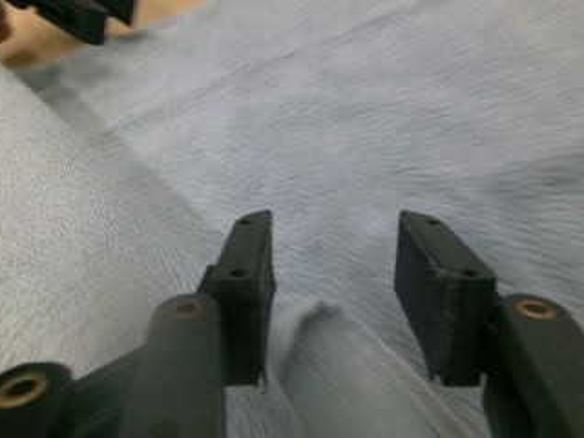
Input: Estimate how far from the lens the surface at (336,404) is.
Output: 11.8 centimetres
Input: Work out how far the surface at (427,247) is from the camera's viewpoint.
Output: 8.4 centimetres
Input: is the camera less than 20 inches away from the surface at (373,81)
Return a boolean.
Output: true
